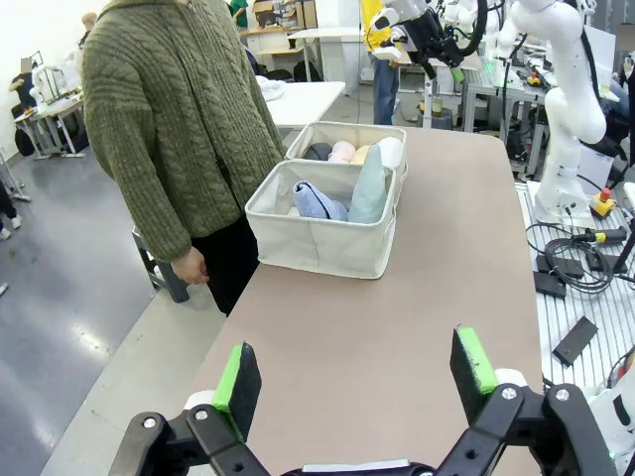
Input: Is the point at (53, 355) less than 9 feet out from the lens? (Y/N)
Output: Y
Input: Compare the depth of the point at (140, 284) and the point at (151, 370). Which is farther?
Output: point at (140, 284)
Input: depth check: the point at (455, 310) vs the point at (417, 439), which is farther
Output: point at (455, 310)
